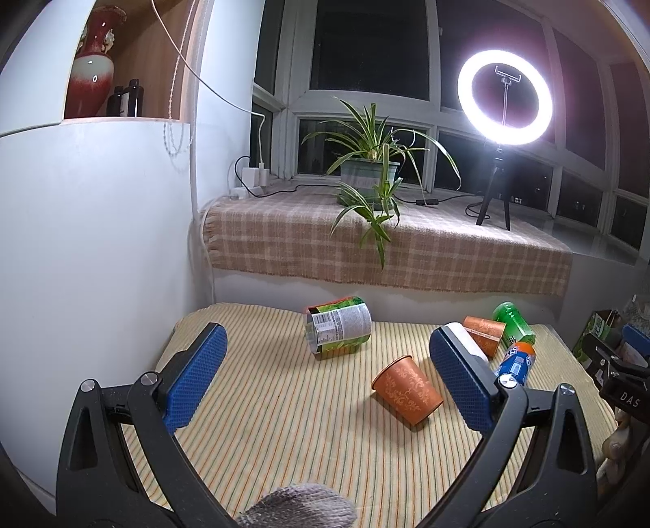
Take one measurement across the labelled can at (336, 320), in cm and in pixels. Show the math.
Physical span: about 7.7 cm
Opposite edges: (333, 301), (342, 347)
Apparent span = sqrt((342 - 333)^2 + (347 - 301)^2) = 47 px
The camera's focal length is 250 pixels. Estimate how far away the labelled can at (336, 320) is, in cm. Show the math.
Depth = focal length * physical span / apparent span = 250 * 7.7 / 47 = 41.0 cm
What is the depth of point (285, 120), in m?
1.057
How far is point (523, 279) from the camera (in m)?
0.463
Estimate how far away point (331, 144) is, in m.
1.159
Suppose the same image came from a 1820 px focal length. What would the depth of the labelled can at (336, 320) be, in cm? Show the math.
Depth = focal length * physical span / apparent span = 1820 * 7.7 / 47 = 298.2 cm
